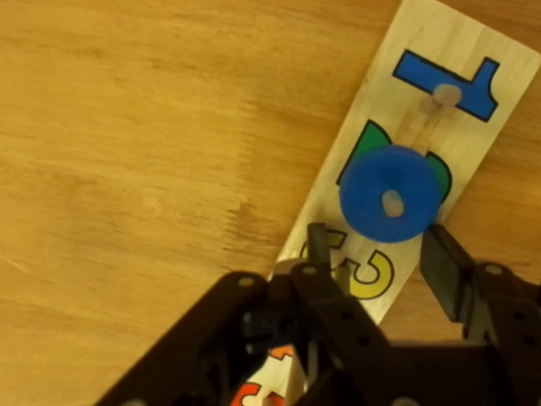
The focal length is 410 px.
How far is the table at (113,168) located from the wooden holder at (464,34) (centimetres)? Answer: 15.4 centimetres
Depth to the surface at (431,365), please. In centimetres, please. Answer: 8.6 centimetres
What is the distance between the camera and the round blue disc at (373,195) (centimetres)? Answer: 15.3 centimetres
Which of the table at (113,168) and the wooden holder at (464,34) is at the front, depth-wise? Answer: the wooden holder
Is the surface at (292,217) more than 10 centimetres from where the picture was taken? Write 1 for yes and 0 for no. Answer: 1
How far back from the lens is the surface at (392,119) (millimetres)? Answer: 159 millimetres
